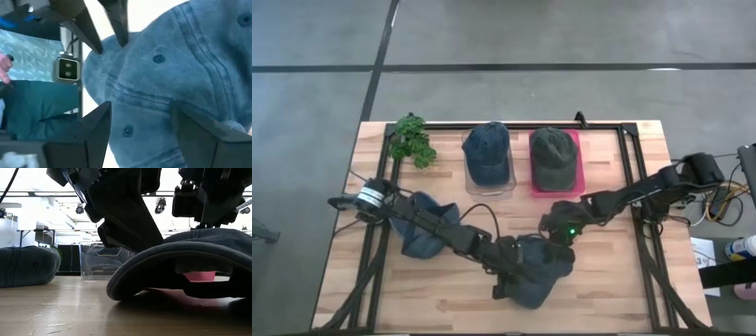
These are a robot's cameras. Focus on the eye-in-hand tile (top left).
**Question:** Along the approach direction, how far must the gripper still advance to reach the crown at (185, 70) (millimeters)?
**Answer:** 14mm

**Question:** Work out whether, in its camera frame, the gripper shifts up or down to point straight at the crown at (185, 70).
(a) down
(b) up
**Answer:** b

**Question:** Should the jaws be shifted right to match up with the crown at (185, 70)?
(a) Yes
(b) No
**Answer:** a

